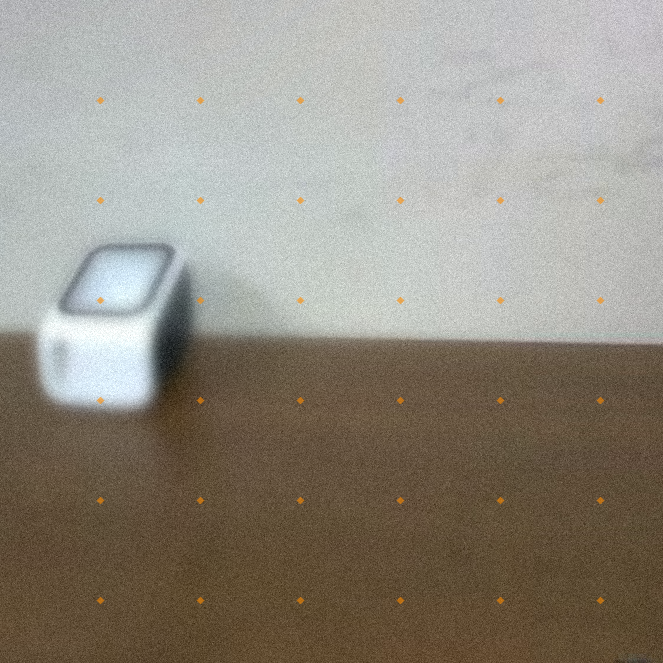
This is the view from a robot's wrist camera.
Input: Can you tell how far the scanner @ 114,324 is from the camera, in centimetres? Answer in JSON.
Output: {"result_cm": 53.8}
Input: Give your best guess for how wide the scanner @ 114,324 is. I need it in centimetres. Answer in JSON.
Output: {"result_cm": 11.9}
